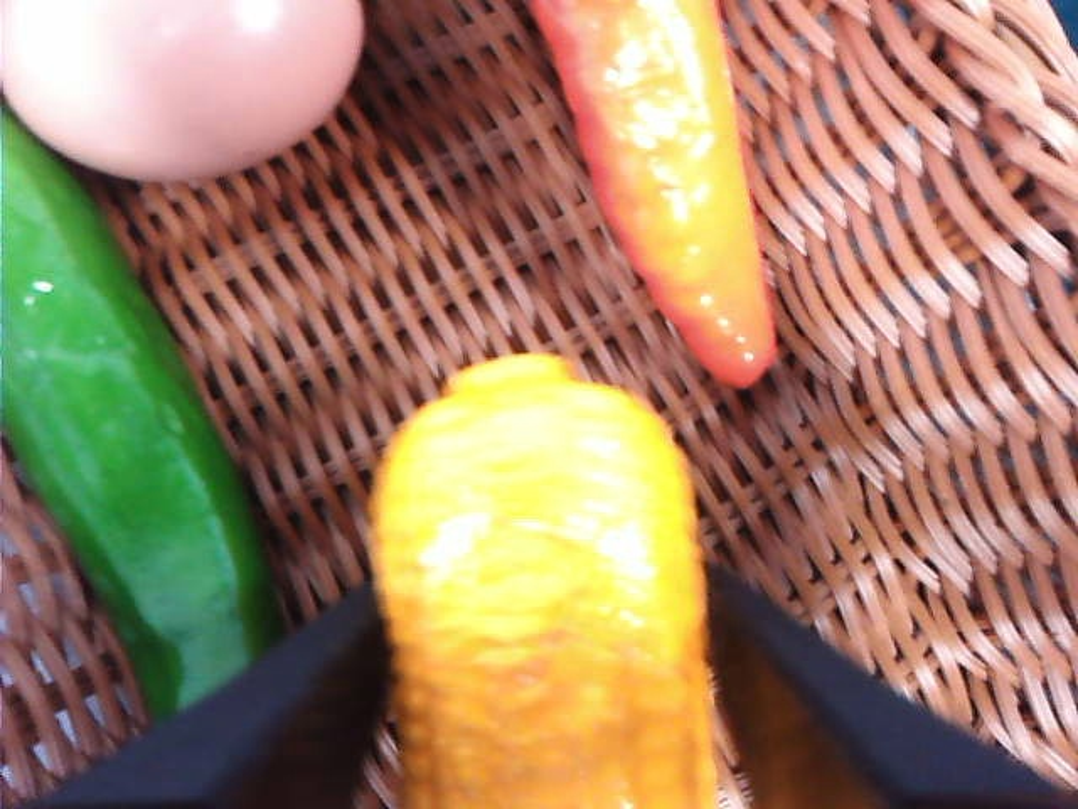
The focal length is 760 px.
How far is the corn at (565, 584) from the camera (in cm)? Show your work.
Actual span ≈ 4.3 cm
Endpoints: (380, 598), (704, 574)
Span in pixels = √((704 − 380)² + (598 − 574)²) = 325 px
Distance = focal length × actual span ÷ span in pixels = 760 × 4.3 ÷ 325 = 10.1 cm
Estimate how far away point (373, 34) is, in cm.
15.6
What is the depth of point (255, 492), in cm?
14.7
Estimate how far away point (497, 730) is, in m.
0.092
